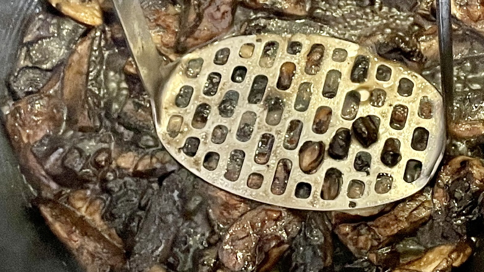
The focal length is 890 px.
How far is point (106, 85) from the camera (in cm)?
34.4
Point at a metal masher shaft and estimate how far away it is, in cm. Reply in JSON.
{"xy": [445, 25], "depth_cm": 29.6}
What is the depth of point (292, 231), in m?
0.308
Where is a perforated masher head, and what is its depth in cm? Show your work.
Location: (301, 122)
Endpoints: (159, 102), (443, 142)
Apparent size = √((443 - 159)² + (142 - 102)²) = 287 px
Actual size ≈ 10.4 cm
Depth = focal length · actual size / apparent size = 890 · 10.4 / 287 = 32.3 cm
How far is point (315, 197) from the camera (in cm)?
30.8
